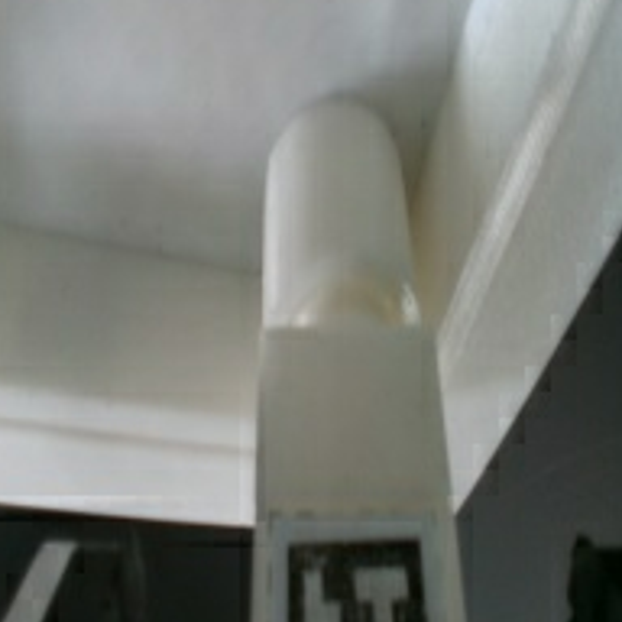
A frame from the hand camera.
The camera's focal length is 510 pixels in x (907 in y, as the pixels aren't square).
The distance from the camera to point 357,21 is 10.1 cm.
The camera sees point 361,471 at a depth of 8.0 cm.
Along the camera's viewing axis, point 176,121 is 11.0 cm out.
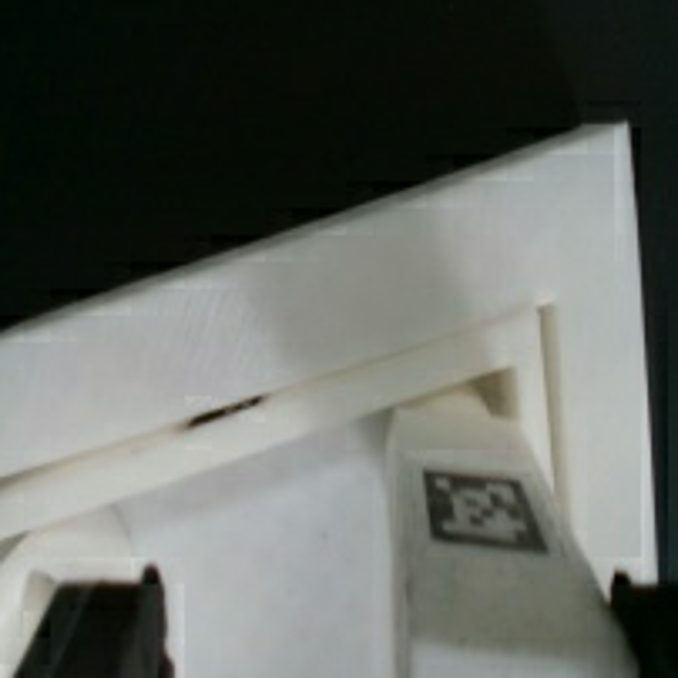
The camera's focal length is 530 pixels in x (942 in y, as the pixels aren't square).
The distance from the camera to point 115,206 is 15.8 cm.
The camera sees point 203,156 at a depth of 15.5 cm.
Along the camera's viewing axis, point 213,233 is 15.7 cm out.
